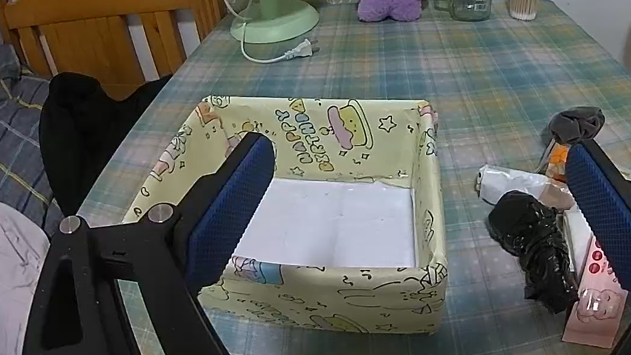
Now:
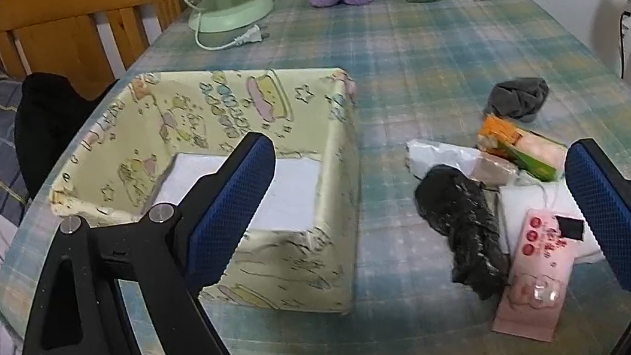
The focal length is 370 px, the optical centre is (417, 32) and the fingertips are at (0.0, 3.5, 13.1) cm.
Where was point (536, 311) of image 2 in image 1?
[600, 322]
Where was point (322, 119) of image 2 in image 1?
[404, 148]
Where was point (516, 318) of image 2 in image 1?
[583, 328]
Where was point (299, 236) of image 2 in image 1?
[422, 272]
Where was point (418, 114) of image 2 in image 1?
[480, 137]
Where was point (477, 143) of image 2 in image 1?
[544, 169]
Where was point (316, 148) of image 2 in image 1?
[391, 174]
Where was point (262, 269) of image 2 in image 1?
[372, 301]
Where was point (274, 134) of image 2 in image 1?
[351, 160]
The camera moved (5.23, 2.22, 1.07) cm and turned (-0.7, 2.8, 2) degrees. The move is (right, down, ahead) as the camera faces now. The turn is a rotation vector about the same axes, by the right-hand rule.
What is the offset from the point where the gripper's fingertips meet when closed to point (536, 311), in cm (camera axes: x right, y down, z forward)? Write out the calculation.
In image 1: (600, 322)
Lens distortion: too large to triangulate
Estimated depth: about 17.3 cm
Right of the camera: about 7.4 cm
Down from the camera: about 17.4 cm
From the fingertips = (right, down, depth) - fingertips = (7.4, 17.4, 17.3) - (0.0, 3.5, 13.1) = (7.4, 13.9, 4.2) cm
Between the fingers? no
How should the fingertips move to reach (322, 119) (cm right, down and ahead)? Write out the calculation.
In image 1: (404, 148)
Lens distortion: small
With the camera's turn undone = (404, 148) rotated by (0.7, -2.8, -2) degrees = (390, 144)
Disparity in x = 390 - 322 = 68 px
Pixels from centre = 390 - 417 = -27 px
Depth = (focal length * move right - pixels from centre * move ahead) / disparity = (370 * 5.23 - (-27) * 1.07) / 68 = (1935.1 - (-28.89)) / 68 = 1963.99 / 68 = 28.9 cm
Right of the camera: about -7.8 cm
Down from the camera: about 7.0 cm
From the fingertips = (right, down, depth) - fingertips = (-7.8, 7.0, 28.9) - (0.0, 3.5, 13.1) = (-7.8, 3.5, 15.8) cm
Between the fingers? no
